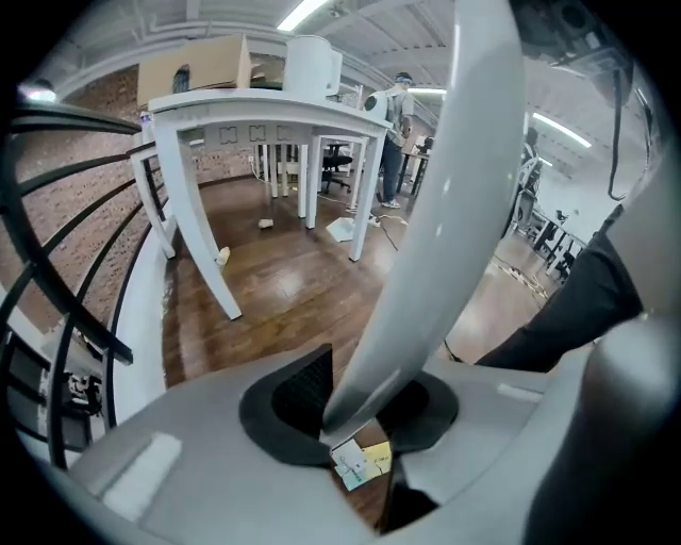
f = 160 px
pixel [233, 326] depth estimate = 588 millimeters.
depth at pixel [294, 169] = 2359 millimeters.
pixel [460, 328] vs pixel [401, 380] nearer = Pixel [401, 380].
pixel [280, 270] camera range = 874 millimeters.
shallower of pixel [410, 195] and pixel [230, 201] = Pixel [230, 201].
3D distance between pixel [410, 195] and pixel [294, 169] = 2186 millimeters.
